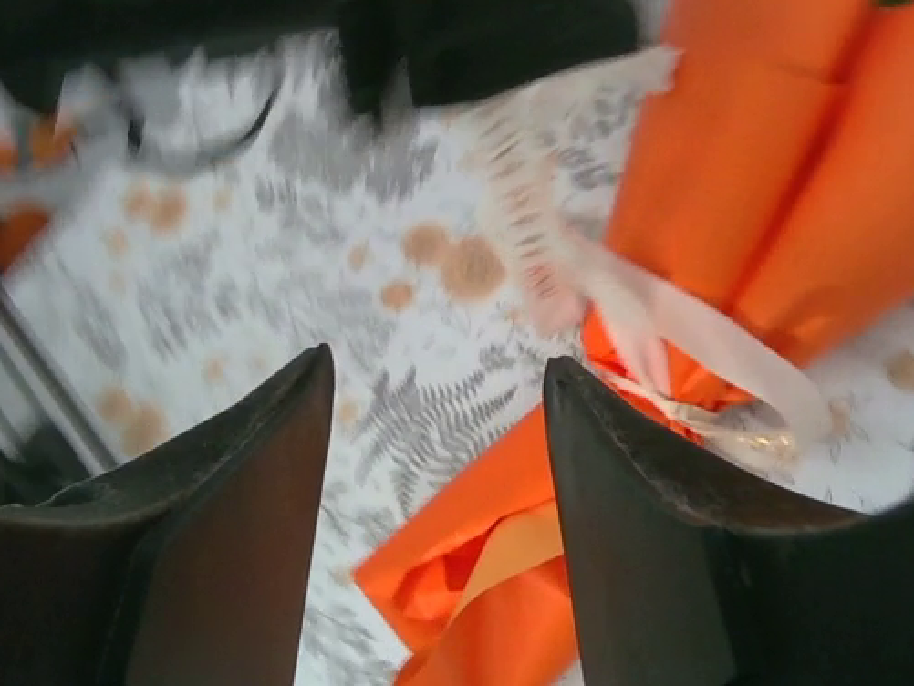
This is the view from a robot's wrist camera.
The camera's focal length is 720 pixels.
### Advance the TCP 23 cm along its approach direction: would it remain short of the orange paper near (829, 154)? Yes or no?
no

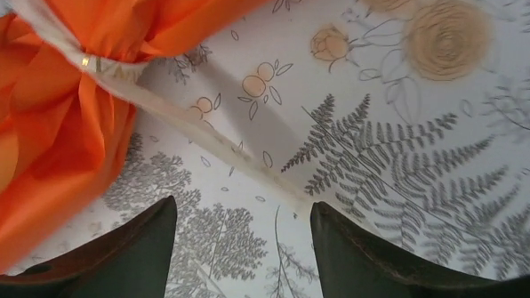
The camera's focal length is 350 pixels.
### Advance the TCP 4 cm along its approach direction: would it remain short of the orange paper near (44, 133)? Yes or no?
no

